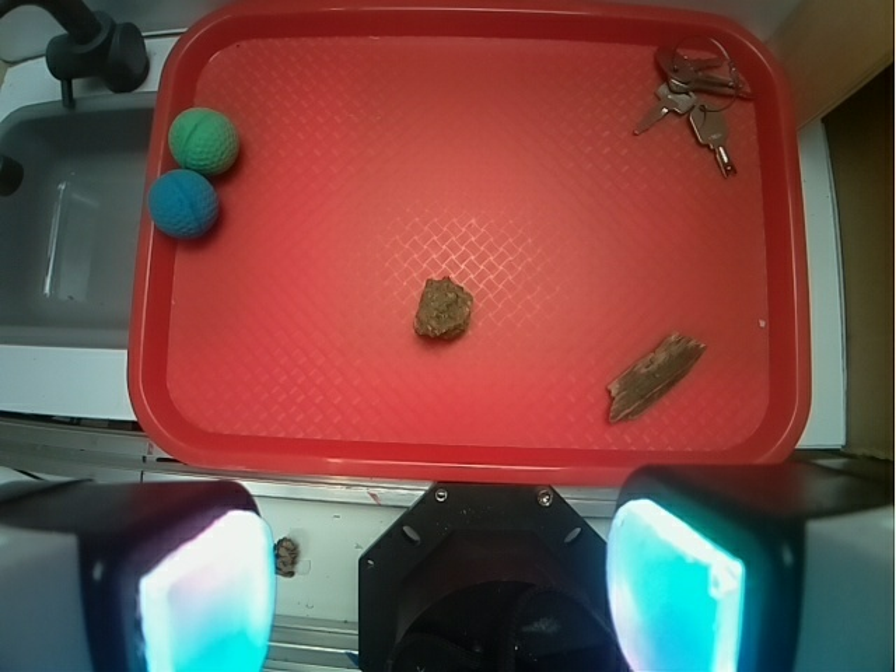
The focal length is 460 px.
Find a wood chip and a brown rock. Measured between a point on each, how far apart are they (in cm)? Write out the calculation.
Wood chip: at (655, 377), depth ≈ 27.7 cm
Brown rock: at (444, 310), depth ≈ 28.1 cm
Gap in the image plane ≈ 13.5 cm
Depth gap = 28.1 - 27.7 = 0.4 cm
Straight-line distance = √(gap in the image plane² + depth gap²) = √(13.5² + 0.4²) = 13.5 cm
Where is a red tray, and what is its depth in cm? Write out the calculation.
Position in the image: (462, 455)
Opposite edges: (139, 242), (804, 242)
Span in the image = 804 - 139 = 665 px
True span ≈ 42.3 cm
Depth = focal length · true span / span in the image = 460 · 42.3 / 665 = 29.3 cm
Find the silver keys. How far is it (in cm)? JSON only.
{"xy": [689, 98], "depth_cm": 29.4}
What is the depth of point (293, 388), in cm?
29.1
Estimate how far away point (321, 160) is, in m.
0.302
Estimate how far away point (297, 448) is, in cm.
28.0
